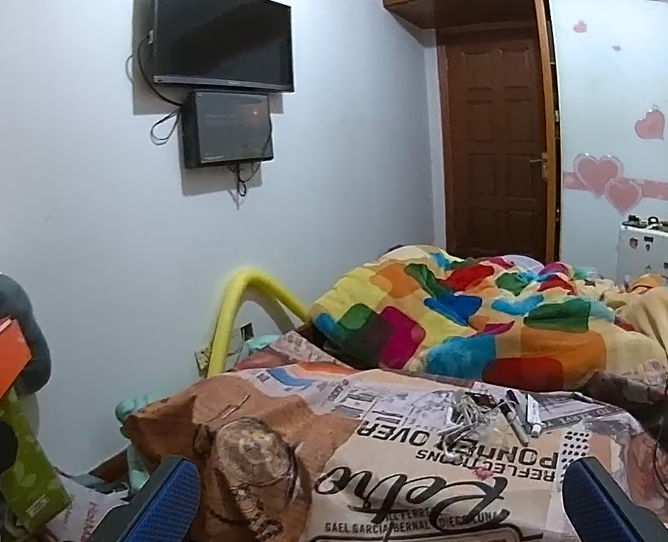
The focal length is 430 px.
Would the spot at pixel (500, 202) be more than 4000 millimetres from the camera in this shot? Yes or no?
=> No
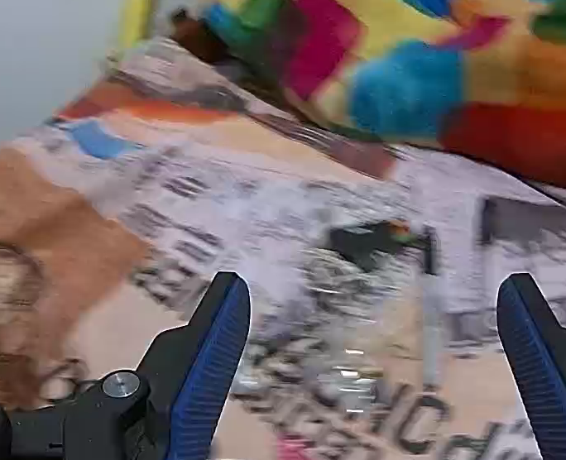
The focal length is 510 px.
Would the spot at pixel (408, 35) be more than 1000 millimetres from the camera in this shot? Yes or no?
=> No
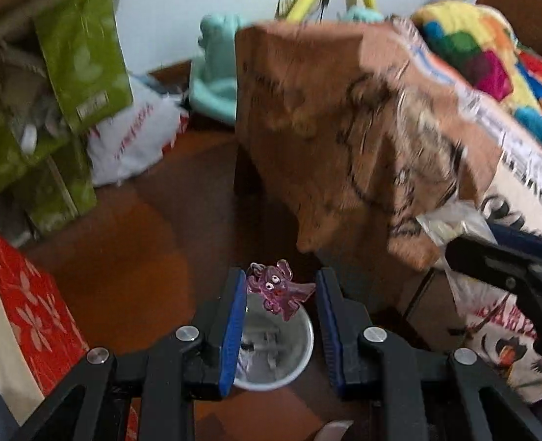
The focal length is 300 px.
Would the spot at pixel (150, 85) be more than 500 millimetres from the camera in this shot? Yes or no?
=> Yes
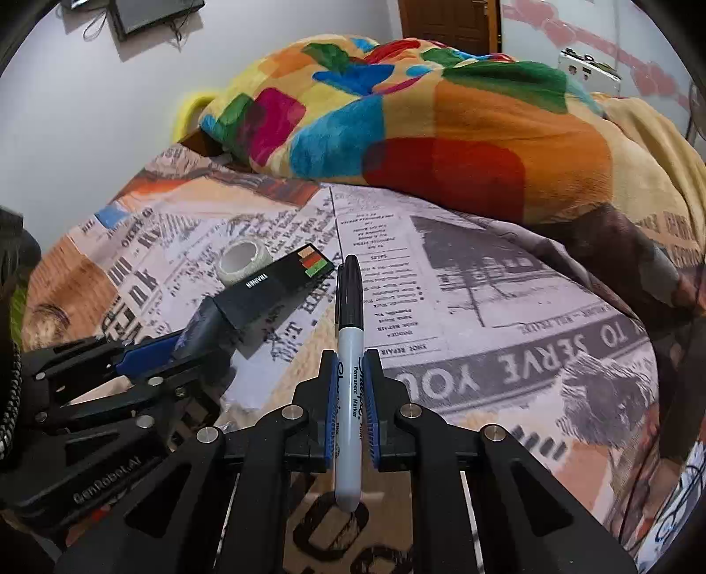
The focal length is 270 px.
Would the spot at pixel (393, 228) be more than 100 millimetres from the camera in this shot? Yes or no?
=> Yes
